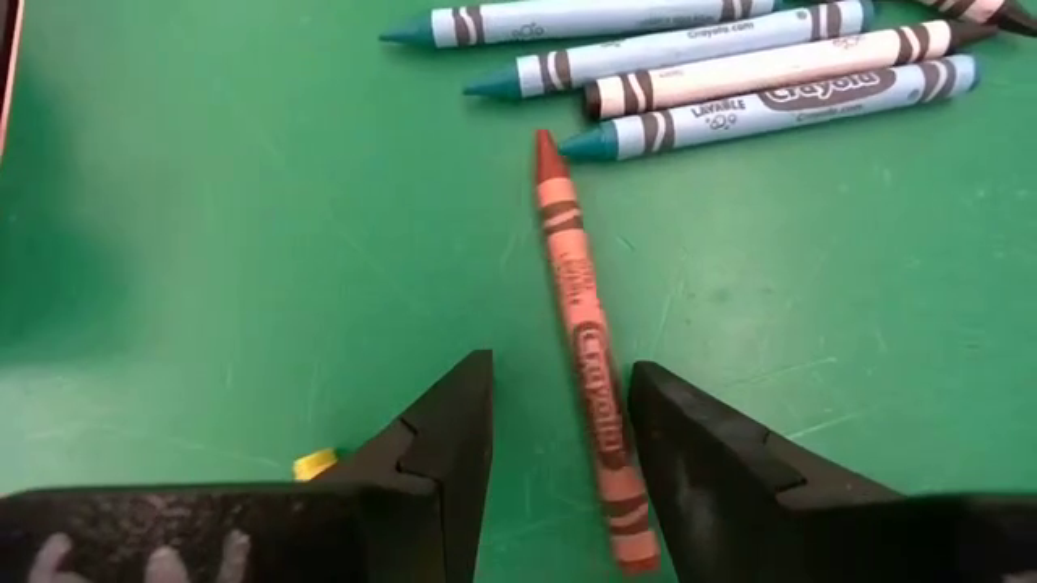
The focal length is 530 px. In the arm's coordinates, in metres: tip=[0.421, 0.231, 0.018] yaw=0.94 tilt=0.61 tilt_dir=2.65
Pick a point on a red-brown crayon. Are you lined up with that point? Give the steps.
Red-brown crayon: at (584, 348)
Where the gripper would land if lowered vertically: (574, 382)
Error right in the image ≈ 0.002 m
Error up in the image ≈ 0.006 m
Image right, in the arm's axes = (cos(yaw), sin(yaw)) = (cos(0.94), sin(0.94)) = (0.590, 0.808)
Image up, in the arm's axes = (-sin(yaw), cos(yaw)) = (-0.808, 0.590)
Move = error right * image right + error up * image up = 0.002 * (0.590, 0.808) + 0.006 * (-0.808, 0.590) = (-0.004, 0.005) m
Target = tip + move = (0.421, 0.231) + (-0.004, 0.005) = (0.417, 0.236) m
Length of the move = sqrt((-0.004)^2 + 0.005^2) = 0.006 m
Lined up (within 0.02 m)? 0.006 < 0.02, so yes
